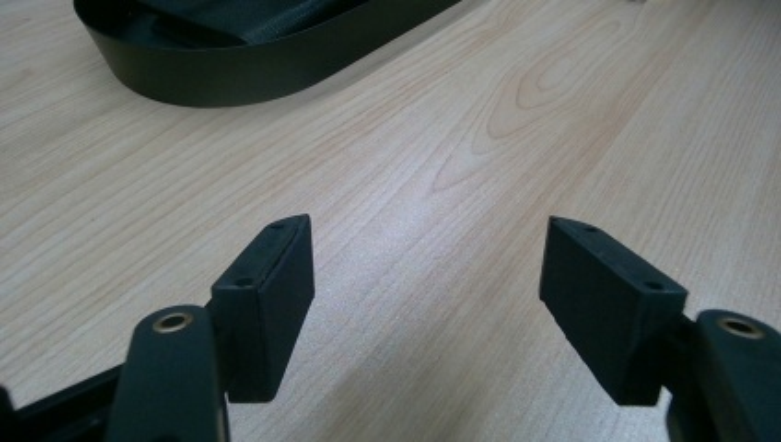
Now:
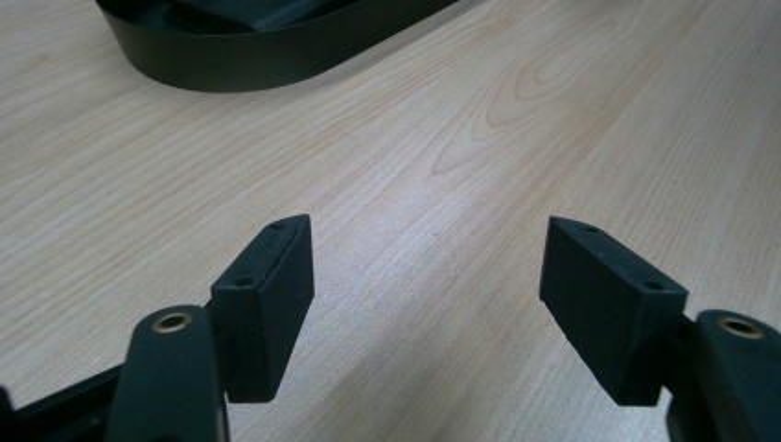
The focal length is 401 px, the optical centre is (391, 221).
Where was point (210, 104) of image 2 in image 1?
[200, 120]
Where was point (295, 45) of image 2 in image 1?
[286, 57]
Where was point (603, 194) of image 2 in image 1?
[611, 210]
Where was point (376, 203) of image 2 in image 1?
[373, 225]
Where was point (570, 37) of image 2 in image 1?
[572, 41]
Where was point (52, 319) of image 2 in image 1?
[30, 361]
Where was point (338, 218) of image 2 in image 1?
[333, 242]
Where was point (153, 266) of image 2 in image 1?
[139, 299]
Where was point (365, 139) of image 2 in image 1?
[361, 154]
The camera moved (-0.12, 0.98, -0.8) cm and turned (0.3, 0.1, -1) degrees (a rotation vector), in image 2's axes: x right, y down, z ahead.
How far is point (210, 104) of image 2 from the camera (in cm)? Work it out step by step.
Match in image 1: (200, 120)
Lens distortion: small
With the camera's turn undone = (200, 120) rotated by (-0.3, -0.1, 1) degrees = (201, 119)
Shift in y = 119 - 104 = 15 px
Pixels from centre = 119 - 221 = -102 px
Depth = (focal length * move down - pixels from centre * move ahead) / shift = (401 * 0.98 - (-102) * (-0.8)) / 15 = (392.98 - 81.6) / 15 = 311.38 / 15 = 20.8 cm
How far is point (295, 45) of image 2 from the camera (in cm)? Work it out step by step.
Match in image 1: (286, 57)
Lens distortion: small
With the camera's turn undone = (286, 57) rotated by (-0.3, -0.1, 1) degrees = (288, 58)
Shift in y = 58 - 45 = 13 px
Pixels from centre = 58 - 221 = -163 px
Depth = (focal length * move down - pixels from centre * move ahead) / shift = (401 * 0.98 - (-163) * (-0.8)) / 13 = (392.98 - 130.4) / 13 = 262.58 / 13 = 20.2 cm
